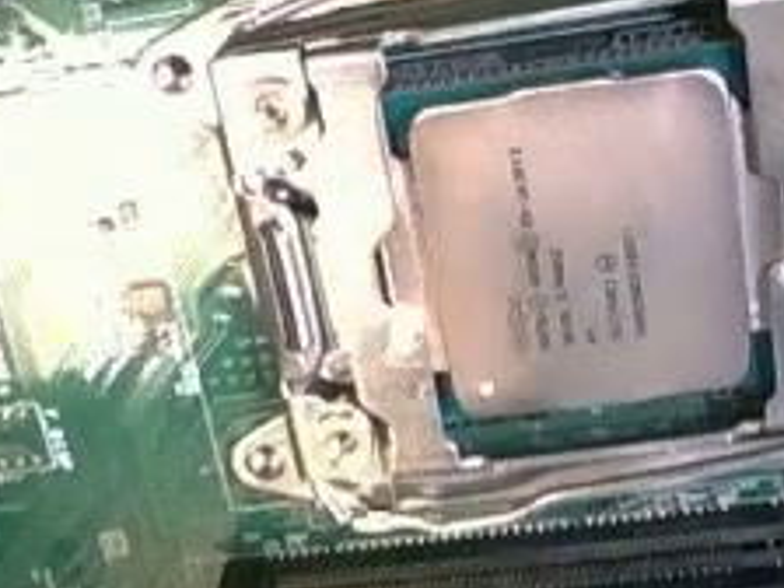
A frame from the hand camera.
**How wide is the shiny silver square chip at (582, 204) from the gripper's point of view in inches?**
1.5 inches

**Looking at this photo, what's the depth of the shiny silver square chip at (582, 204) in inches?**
6.6 inches

